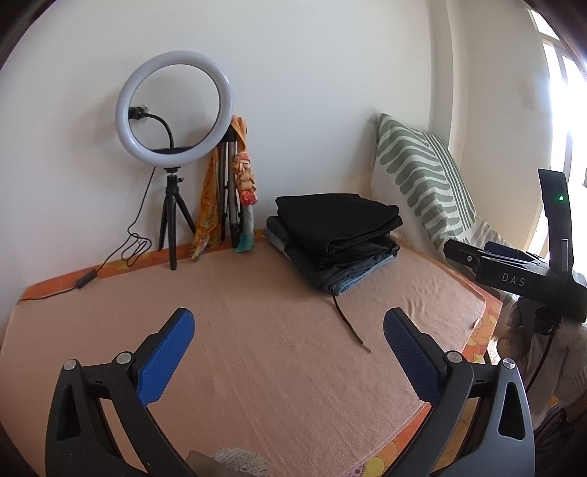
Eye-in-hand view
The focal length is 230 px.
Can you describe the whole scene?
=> A mostly clear peach surface stretches in front of a white wall, with a ring light at the back left and dark folded clothes toward the back right. Green and white striped fabric leans behind the clothes, near a bright window. Black gripper jaws reach in from the bottom, and a black mechanical device is visible at the right edge.
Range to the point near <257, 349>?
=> approx. 30.5 centimeters
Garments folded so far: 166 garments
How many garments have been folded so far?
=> So far, 166 garments have been folded.
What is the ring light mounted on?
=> The ring light is on a small black tripod.
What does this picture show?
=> It shows a wide peach-colored surface in a white-walled room, with a ring light and a pile of dark clothing on it and black gripper parts in the foreground.
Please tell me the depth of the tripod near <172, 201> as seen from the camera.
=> approx. 44.3 centimeters
